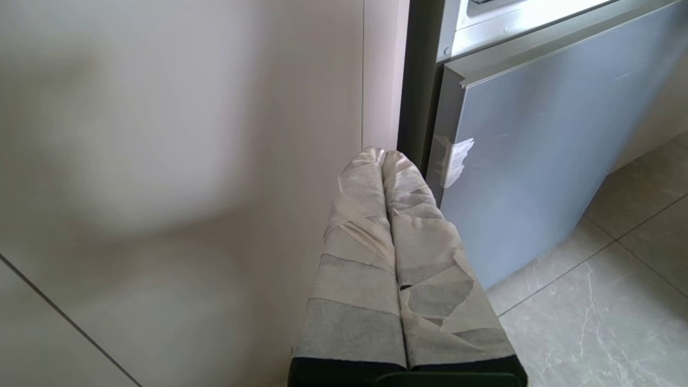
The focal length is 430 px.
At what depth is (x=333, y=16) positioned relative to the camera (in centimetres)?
48.7

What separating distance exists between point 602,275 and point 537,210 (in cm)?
46.1

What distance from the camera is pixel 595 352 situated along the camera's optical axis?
112.8 centimetres

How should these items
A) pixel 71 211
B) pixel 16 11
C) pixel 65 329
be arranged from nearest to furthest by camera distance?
pixel 16 11
pixel 71 211
pixel 65 329

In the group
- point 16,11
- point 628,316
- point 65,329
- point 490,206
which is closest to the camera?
point 16,11

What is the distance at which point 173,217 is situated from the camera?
0.564 m

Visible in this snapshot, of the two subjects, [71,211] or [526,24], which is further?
[526,24]

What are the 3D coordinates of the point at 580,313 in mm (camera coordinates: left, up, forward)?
(-646, -328, 1197)

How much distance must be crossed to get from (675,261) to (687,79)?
53.1cm

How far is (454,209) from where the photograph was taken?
768 mm

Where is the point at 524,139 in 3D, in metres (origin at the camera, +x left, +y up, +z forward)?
(-0.304, 0.092, 0.737)

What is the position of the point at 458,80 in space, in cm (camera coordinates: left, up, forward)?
(-15.0, 15.1, 57.6)

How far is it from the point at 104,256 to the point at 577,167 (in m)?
0.929

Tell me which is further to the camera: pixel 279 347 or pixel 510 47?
pixel 279 347

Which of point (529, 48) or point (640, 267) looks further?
point (640, 267)

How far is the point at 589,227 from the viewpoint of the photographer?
1381 mm

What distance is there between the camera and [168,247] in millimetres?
595

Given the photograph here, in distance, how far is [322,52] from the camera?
1.681 ft

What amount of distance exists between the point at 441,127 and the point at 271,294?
436 millimetres

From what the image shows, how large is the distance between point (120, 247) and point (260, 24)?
333mm

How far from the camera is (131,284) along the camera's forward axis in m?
0.608

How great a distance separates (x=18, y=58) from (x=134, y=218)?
22.6 cm

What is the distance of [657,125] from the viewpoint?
1358 millimetres
